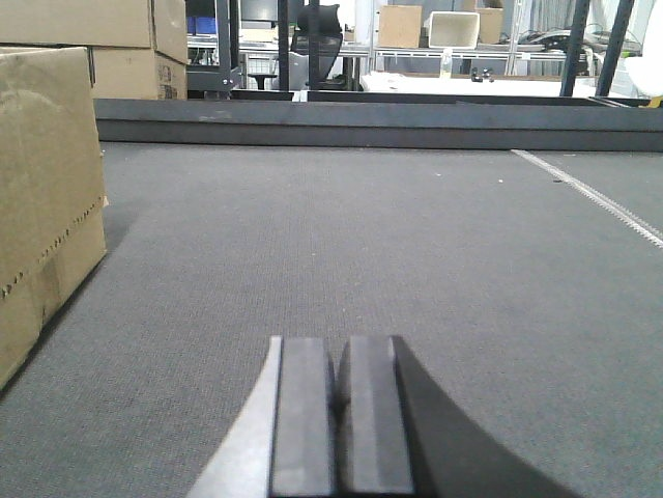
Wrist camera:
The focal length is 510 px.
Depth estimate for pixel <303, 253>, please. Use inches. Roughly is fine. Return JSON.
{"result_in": 21}
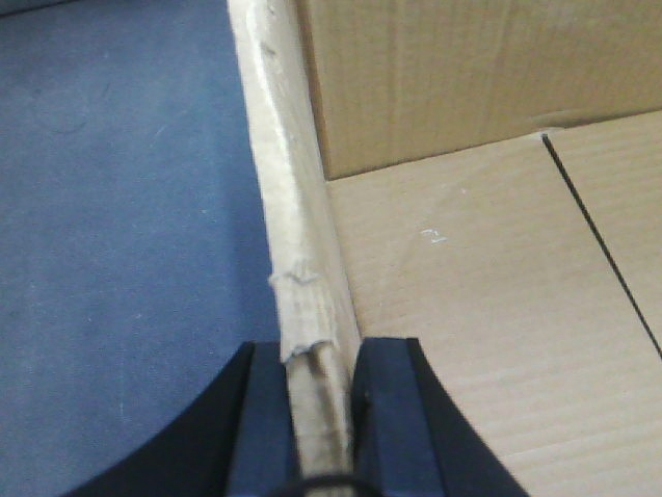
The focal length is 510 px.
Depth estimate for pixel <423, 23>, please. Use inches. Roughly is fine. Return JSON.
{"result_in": 9}
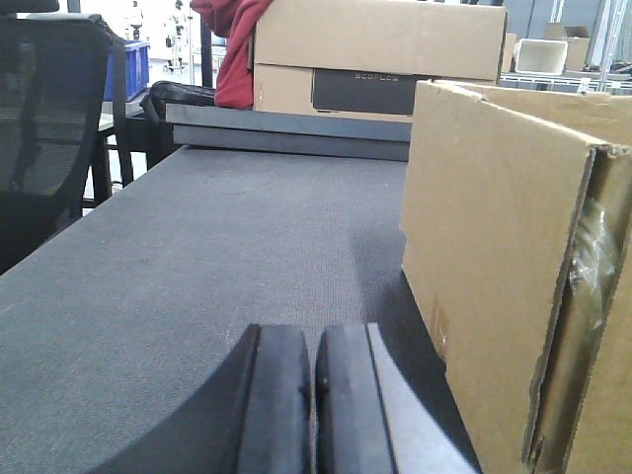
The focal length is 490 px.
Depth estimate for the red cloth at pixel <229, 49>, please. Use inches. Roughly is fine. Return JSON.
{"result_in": 37}
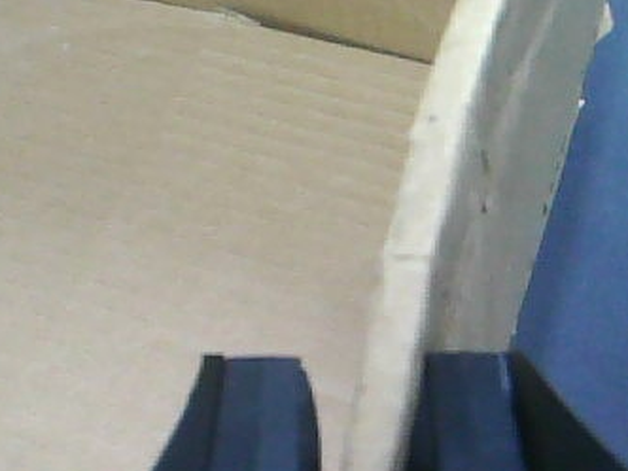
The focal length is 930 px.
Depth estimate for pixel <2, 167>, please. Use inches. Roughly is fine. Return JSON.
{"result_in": 14}
